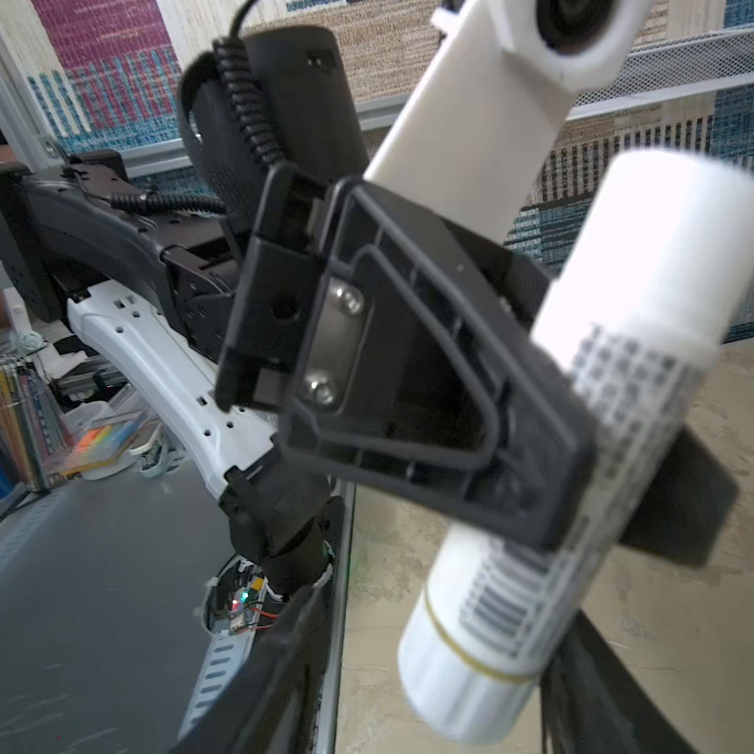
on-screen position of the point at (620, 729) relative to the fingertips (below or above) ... below
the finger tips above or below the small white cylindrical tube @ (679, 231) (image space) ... below
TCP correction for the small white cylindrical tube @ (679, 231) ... 1 inch to the right; 3 inches up
